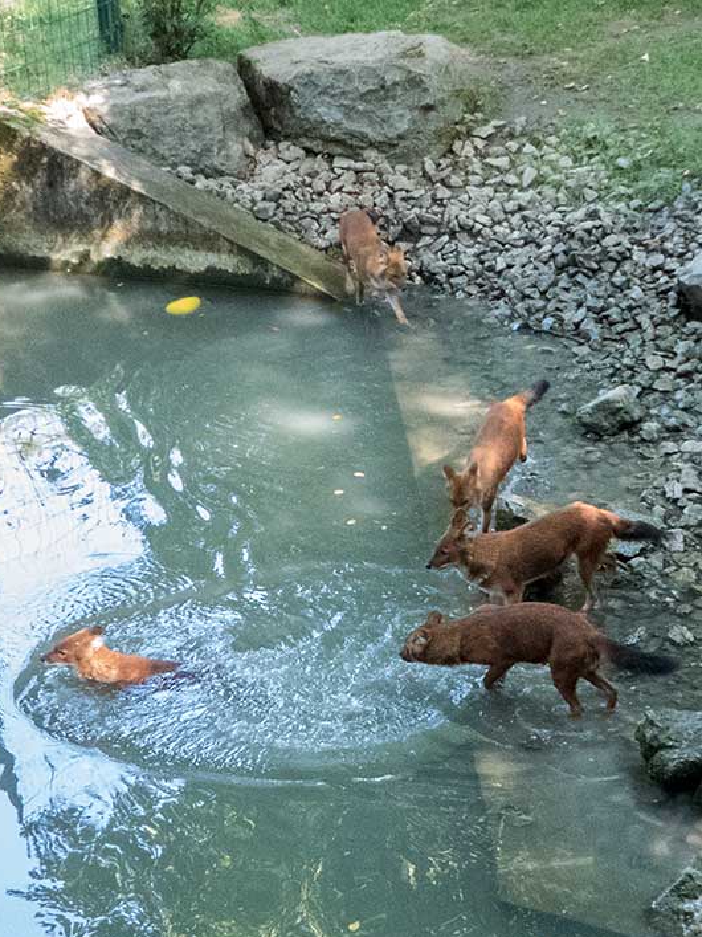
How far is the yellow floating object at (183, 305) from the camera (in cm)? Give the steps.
Edges: (165, 309), (201, 303)
True size: about 33.0 cm
Size in the image = sqrt((201 - 165)^2 + (309 - 303)^2) = 36 px
Focal length: about 1350 px
Distance = focal length * true size / size in the image = 1350 * 33.0 / 36 = 1237.5 cm
